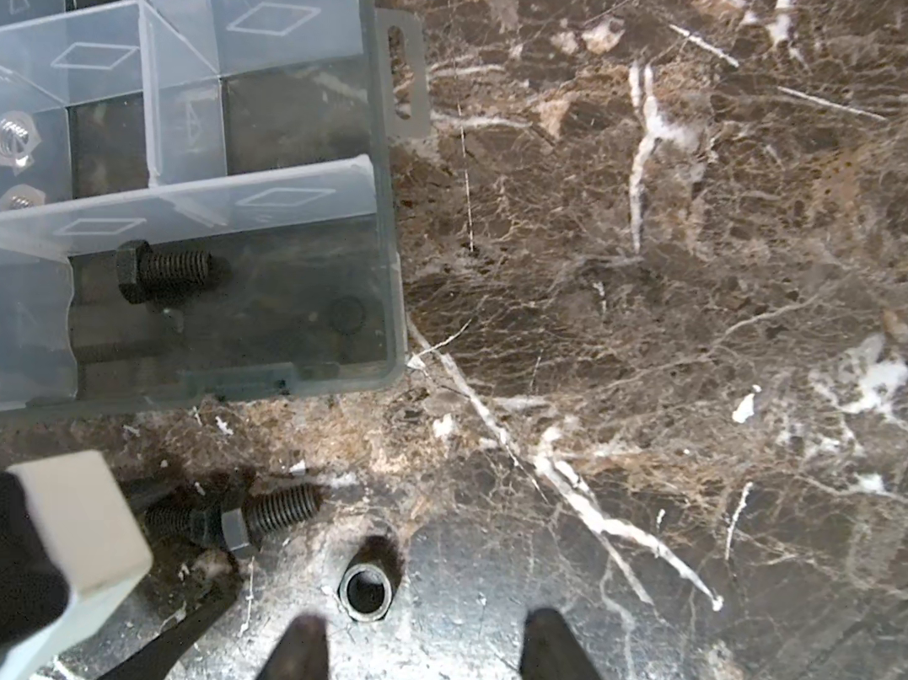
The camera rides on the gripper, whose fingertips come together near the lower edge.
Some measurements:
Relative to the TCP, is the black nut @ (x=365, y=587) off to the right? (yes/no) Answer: no
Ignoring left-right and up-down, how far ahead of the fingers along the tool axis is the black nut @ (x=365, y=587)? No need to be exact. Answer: 4 in
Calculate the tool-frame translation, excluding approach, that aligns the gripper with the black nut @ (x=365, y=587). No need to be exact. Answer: left 1 in / down 4 in
